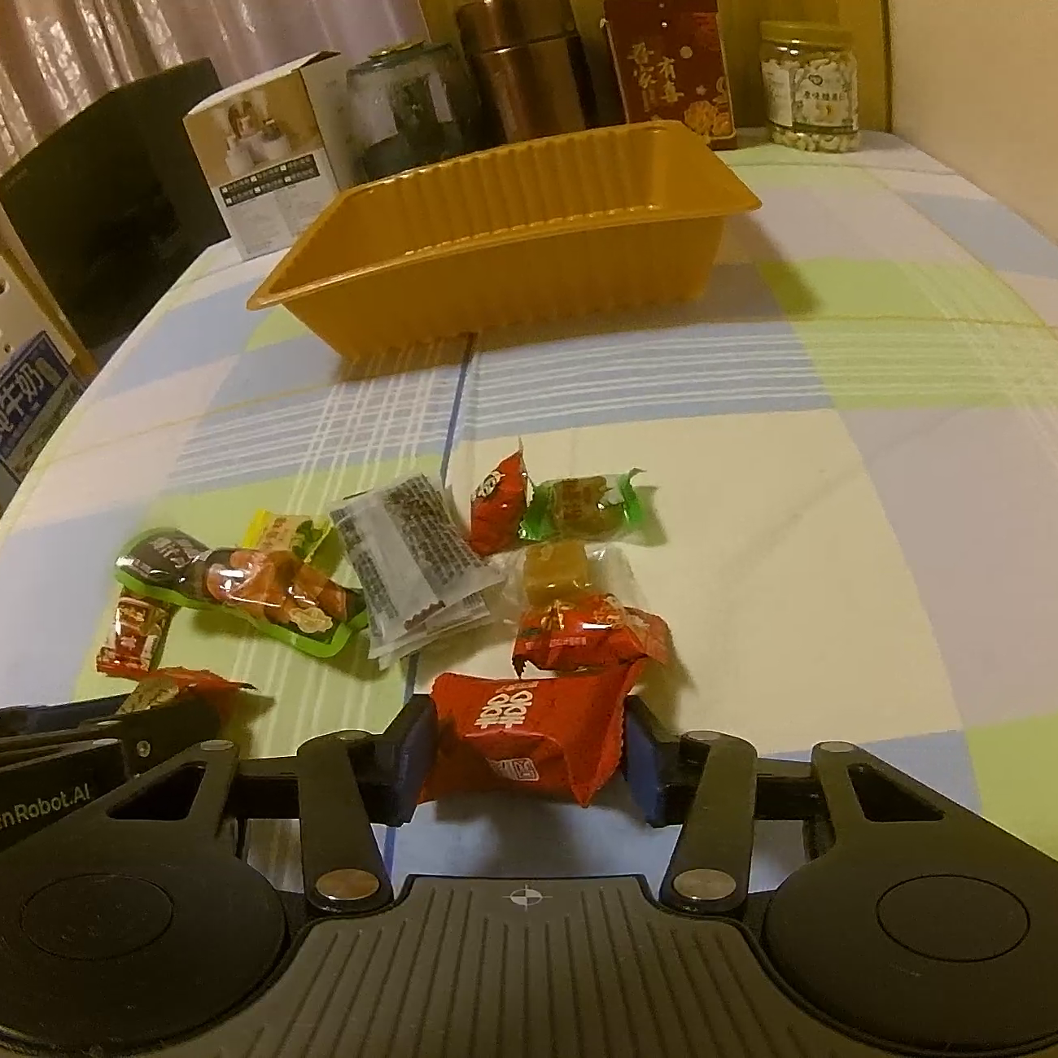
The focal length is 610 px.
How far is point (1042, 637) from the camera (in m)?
0.149
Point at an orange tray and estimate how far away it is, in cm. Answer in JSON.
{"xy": [443, 229], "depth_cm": 42.0}
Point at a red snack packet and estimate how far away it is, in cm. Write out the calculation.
Pixel: (501, 497)
Edges: (497, 551), (500, 463)
Size in the image = sqrt((500 - 497)^2 + (551 - 463)^2) = 88 px
Actual size: about 3.1 cm
Depth = focal length * actual size / size in the image = 610 * 3.1 / 88 = 21.5 cm
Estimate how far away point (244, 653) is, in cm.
22.0
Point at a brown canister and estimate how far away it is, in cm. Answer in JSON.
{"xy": [524, 49], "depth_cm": 39.5}
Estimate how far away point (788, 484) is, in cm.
21.3
